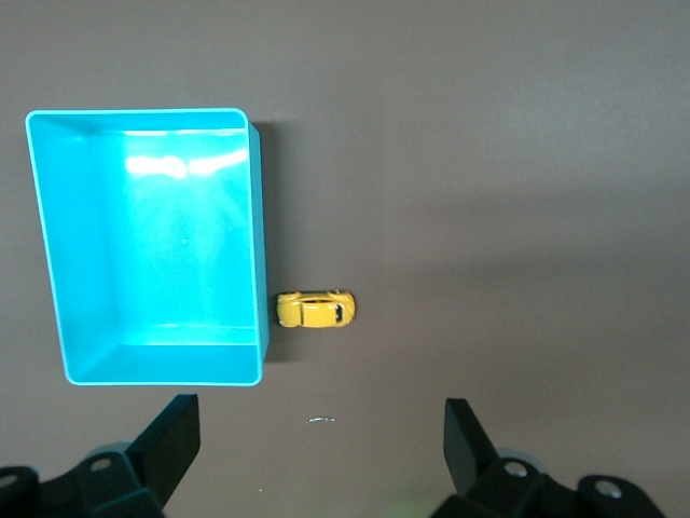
Quick one: depth of the car? Answer in millimeters.
=> That's 559 mm.
